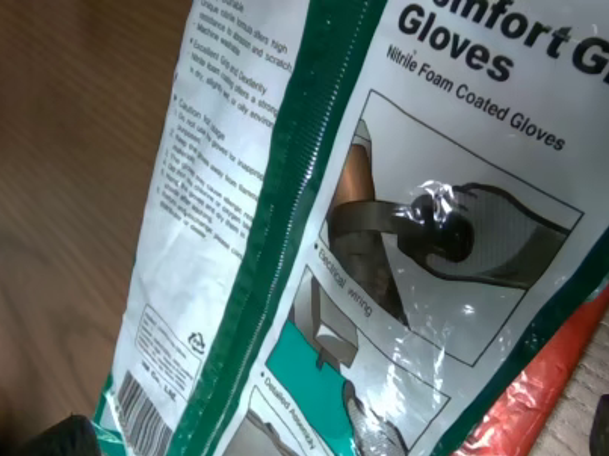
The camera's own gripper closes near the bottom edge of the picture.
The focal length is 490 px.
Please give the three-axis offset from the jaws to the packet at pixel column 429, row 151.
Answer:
right 0.019 m / up 0.052 m / forward 0.026 m
